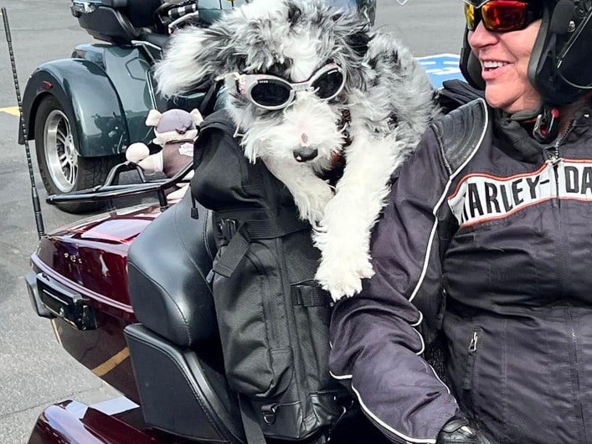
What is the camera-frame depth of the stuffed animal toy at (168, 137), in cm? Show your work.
Edges: (125, 151), (193, 150)
Actual span across the line of sight ≈ 29.3 cm
Apparent span = √((193 - 125)² + (151 - 150)²) = 68 px
Focal length ≈ 1100 px
Depth = focal length × actual span / apparent span = 1100 × 29.3 / 68 = 474.0 cm
